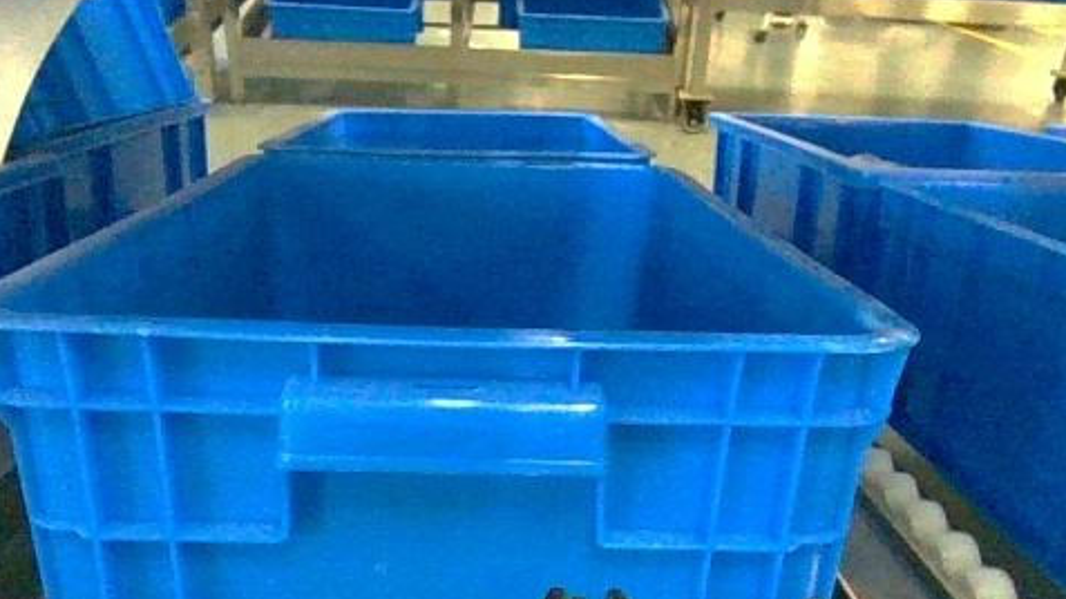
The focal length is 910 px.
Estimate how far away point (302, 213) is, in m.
0.69
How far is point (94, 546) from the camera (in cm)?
30.6
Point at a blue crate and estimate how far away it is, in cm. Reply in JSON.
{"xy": [340, 398], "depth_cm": 27.8}
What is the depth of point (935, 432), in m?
0.58
